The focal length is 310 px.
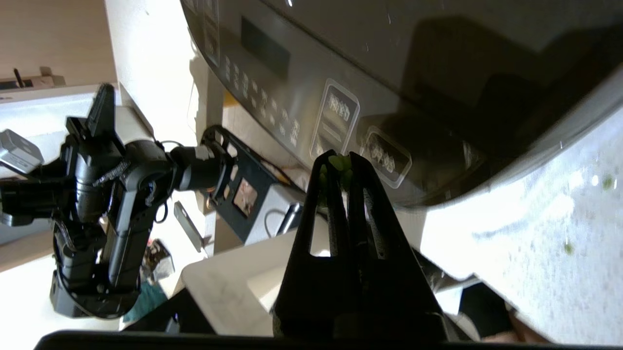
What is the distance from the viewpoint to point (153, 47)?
655 mm

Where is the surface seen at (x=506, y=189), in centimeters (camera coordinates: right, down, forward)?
(17.9, 1.3, 28.6)

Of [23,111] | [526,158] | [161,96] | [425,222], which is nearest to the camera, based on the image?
[526,158]

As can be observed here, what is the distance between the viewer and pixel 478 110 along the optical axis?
9.7cm

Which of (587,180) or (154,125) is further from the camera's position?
(154,125)

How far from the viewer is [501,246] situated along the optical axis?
1.002 feet

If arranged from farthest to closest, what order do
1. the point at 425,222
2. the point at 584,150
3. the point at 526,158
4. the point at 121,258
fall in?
the point at 121,258 > the point at 425,222 > the point at 584,150 > the point at 526,158

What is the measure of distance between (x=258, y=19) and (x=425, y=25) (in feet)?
0.300

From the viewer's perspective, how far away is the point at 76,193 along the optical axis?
1.345ft

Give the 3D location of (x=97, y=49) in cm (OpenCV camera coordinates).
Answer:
(-100.4, -58.9, 146.1)

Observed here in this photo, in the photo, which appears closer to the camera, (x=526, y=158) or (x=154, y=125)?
(x=526, y=158)

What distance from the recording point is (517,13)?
0.266ft

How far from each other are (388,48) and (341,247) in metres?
0.073

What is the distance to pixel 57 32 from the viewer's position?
53.69 inches

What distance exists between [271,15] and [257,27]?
0.56 inches

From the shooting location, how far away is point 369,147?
0.137m

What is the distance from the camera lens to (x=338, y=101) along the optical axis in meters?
0.141

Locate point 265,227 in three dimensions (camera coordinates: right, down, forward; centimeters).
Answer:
(-7.1, 8.2, 48.8)

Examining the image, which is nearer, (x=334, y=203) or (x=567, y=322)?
(x=334, y=203)

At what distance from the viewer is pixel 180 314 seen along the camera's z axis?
0.256 metres

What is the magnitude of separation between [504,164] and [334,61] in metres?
0.076

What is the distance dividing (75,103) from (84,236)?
4.221ft

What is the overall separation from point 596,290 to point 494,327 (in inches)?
20.59
